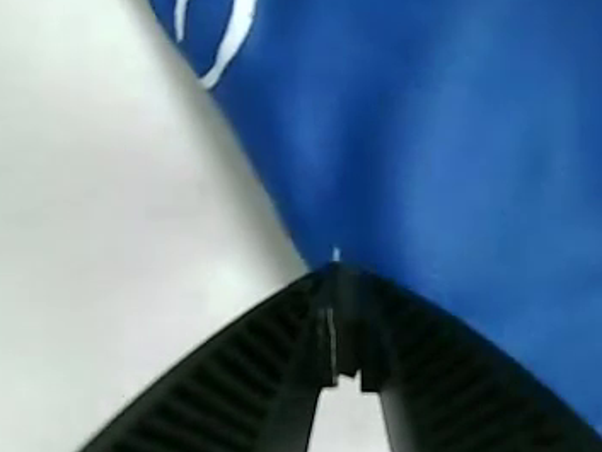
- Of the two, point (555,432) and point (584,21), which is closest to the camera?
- point (555,432)
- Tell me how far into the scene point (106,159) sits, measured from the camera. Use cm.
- about 15.6 centimeters
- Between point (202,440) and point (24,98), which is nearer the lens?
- point (202,440)
